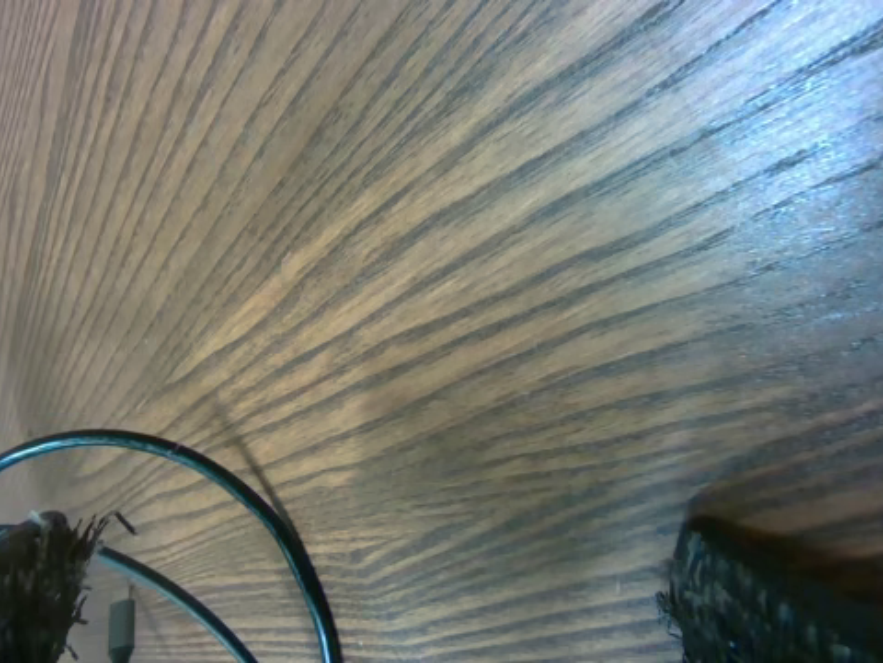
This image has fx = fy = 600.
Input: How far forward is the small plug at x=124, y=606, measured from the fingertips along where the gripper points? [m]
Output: 0.137
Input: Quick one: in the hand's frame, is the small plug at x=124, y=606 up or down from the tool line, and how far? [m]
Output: 0.176 down
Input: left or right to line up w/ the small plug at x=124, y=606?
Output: left
